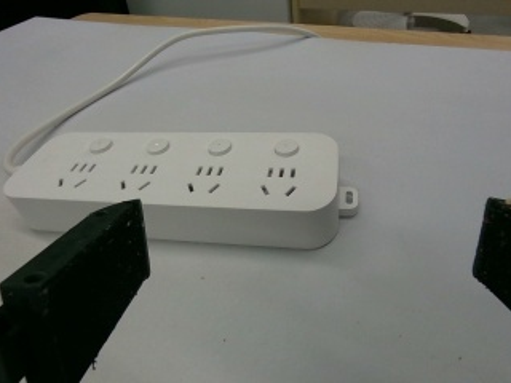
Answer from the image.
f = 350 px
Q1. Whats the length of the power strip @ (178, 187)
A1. 0.197 m

